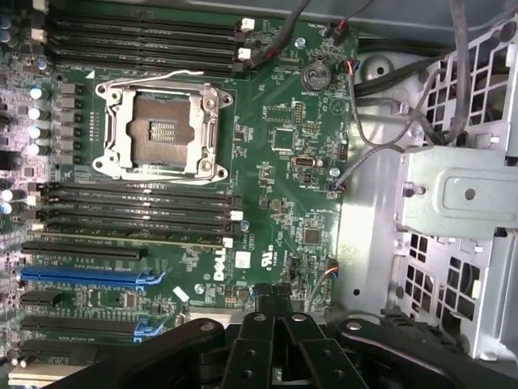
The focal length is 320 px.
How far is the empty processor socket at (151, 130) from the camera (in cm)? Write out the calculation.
Actual size ≈ 8.4 cm
Edges: (106, 128), (217, 135)
Size in pixels = √((217 - 106)² + (135 - 128)²) = 111 px
Depth = focal length × actual size / size in pixels = 320 × 8.4 / 111 = 24.2 cm
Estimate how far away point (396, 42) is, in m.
0.255
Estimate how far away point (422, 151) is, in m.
0.169
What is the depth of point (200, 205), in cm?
24.6
